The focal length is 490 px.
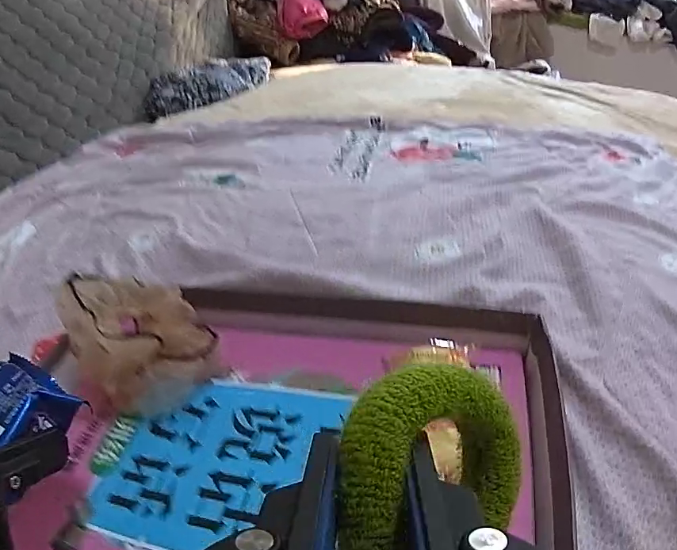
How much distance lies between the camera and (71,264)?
1.394ft

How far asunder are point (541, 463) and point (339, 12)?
1.701 meters

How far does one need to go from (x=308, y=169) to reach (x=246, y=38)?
119.3 centimetres

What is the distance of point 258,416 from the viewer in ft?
0.855

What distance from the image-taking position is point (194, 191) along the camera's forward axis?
527 mm

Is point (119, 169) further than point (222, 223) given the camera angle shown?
Yes

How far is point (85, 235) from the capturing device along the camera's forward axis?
47.3 cm

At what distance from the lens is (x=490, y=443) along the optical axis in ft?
0.380

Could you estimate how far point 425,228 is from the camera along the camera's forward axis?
16.19 inches

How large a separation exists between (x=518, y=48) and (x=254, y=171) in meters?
2.143

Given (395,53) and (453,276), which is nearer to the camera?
(453,276)

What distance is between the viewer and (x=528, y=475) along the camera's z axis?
208mm

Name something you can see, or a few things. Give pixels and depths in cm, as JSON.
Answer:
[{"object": "green scrunchie", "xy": [376, 481], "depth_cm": 9.5}]

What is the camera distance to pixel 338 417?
256 millimetres

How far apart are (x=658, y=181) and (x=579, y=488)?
0.472 metres

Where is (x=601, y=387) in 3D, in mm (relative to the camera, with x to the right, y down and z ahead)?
(153, 63, 249)

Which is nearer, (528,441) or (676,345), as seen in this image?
(528,441)

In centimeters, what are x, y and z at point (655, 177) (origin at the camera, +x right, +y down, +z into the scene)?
(40.0, -13.6, 51.8)
